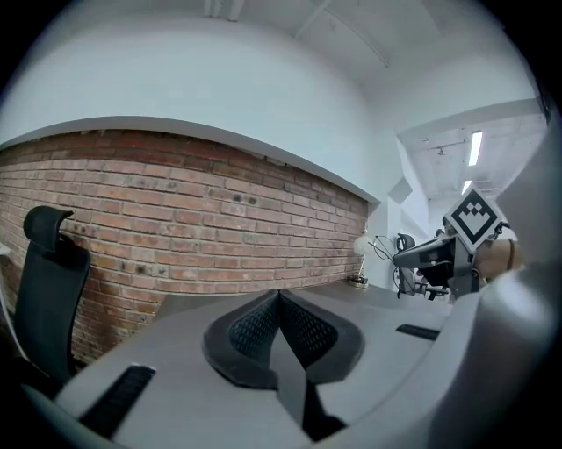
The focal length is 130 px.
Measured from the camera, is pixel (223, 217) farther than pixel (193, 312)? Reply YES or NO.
YES
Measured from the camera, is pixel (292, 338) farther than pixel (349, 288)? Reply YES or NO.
NO
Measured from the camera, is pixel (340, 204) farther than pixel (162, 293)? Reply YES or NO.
YES
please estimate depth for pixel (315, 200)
Pixel (315, 200) sits about 78 centimetres away.
